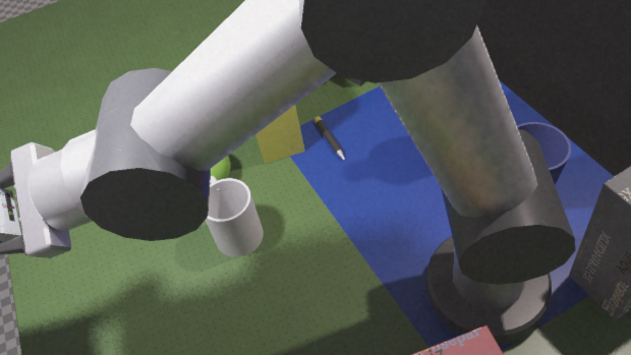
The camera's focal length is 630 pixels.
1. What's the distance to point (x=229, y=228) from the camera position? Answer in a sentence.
The depth of point (x=229, y=228) is 80.9 cm.
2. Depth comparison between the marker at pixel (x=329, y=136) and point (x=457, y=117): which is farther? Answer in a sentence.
Measured from the camera, the farther of the marker at pixel (x=329, y=136) and point (x=457, y=117) is the marker at pixel (x=329, y=136).
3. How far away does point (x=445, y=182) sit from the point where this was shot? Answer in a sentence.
Point (x=445, y=182) appears at a camera distance of 56.4 cm.
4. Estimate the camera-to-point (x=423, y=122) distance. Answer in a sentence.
The distance from the camera to point (x=423, y=122) is 48.5 cm.
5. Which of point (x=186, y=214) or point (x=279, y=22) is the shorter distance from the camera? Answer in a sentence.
Looking at point (x=186, y=214) and point (x=279, y=22), the camera sits closer to point (x=279, y=22).
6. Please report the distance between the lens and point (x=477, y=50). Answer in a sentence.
Looking through the camera, point (x=477, y=50) is about 45.4 cm away.
